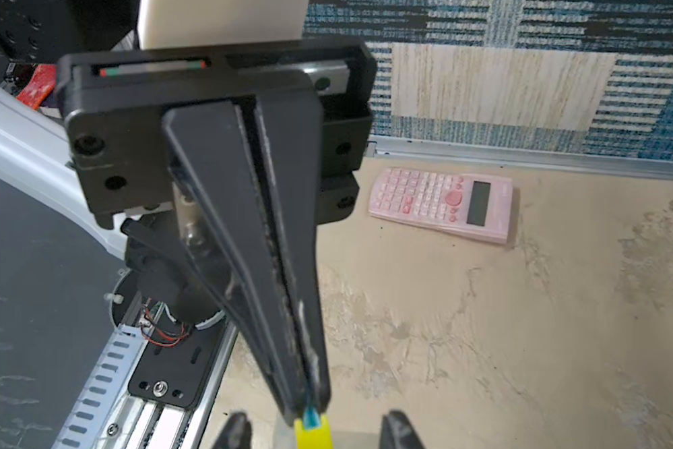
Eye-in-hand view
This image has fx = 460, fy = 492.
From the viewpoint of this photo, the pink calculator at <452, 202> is 51.6 centimeters away.
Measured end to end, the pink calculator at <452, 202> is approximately 15.7 centimeters.
